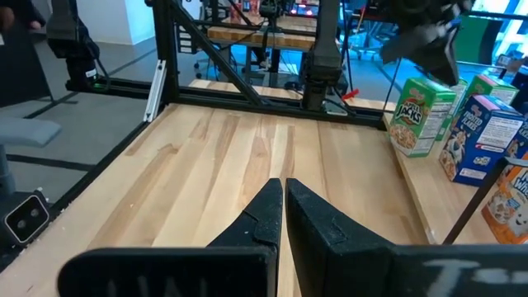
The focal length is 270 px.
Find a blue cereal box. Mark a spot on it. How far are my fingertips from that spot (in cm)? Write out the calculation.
Where the fingertips would meet: at (288, 192), depth ≈ 10.9 cm
Blue cereal box: at (490, 122), depth ≈ 36.2 cm
Ahead = object depth - fingertip depth = 36.2 - 10.9 = 25.3 cm
Right of the fingertips ≈ 29.9 cm
Down from the fingertips ≈ -5.1 cm
Straight-line distance = √(ahead² + right² + down²) = √(25.3² + 29.9² + (-5.1)²) = 39.5 cm
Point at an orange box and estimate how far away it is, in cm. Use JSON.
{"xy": [505, 210], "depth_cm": 32.7}
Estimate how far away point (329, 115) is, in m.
0.663
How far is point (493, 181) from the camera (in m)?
0.240
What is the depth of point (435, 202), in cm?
38.1
